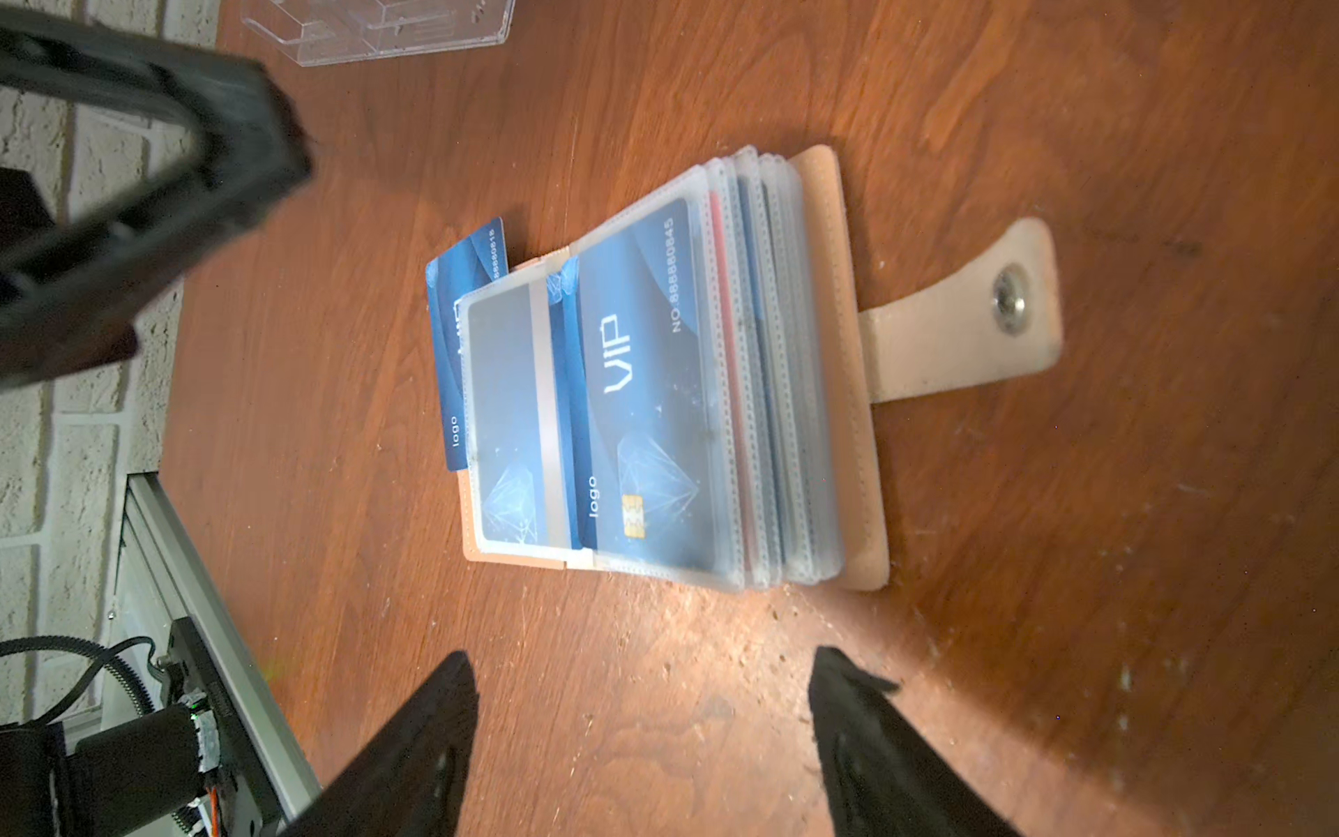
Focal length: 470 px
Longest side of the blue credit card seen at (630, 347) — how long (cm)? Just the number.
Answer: 8.1
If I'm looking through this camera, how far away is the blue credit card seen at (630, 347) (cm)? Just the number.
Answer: 12.4
